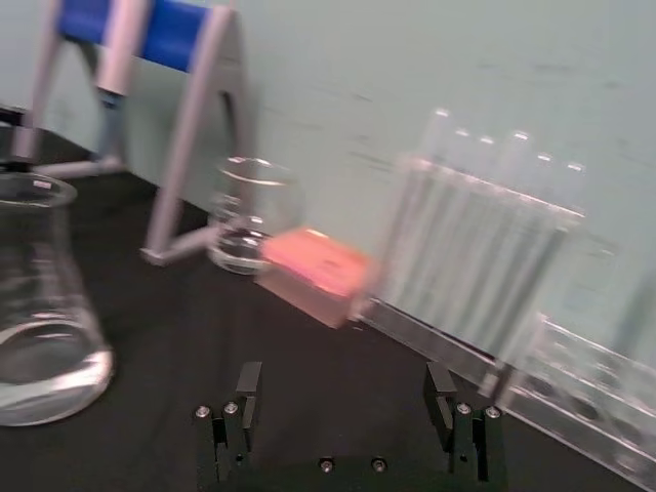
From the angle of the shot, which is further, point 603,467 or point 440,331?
point 440,331

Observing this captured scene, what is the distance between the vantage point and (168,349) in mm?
344

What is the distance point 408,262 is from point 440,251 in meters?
0.040

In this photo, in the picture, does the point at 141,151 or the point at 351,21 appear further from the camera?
the point at 141,151

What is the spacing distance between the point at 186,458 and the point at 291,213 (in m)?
0.330

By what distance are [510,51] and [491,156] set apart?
9.2 cm

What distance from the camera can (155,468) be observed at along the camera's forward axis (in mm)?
252

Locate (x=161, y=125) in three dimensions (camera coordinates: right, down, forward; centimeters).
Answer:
(-25.5, -18.8, 62.5)

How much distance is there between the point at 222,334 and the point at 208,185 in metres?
0.290

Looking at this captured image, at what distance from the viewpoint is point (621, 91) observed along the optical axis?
0.323 metres

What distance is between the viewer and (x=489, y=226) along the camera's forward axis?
397 millimetres

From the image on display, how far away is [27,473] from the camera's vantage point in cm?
23.6

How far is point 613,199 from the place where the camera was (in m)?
0.345

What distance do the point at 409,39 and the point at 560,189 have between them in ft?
0.667

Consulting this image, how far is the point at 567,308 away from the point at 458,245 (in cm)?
11.8

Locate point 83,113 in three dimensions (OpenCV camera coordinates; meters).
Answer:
(-0.438, -0.241, 0.724)

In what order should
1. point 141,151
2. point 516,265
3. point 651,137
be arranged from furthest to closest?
point 141,151, point 516,265, point 651,137

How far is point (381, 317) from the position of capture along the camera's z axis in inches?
17.96

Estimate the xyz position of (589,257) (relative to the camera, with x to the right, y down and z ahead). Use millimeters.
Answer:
(242, 11, 367)

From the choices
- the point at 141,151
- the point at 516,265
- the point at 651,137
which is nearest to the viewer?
the point at 651,137

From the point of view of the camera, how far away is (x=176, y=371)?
32.3cm

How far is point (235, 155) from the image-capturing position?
1.645 ft
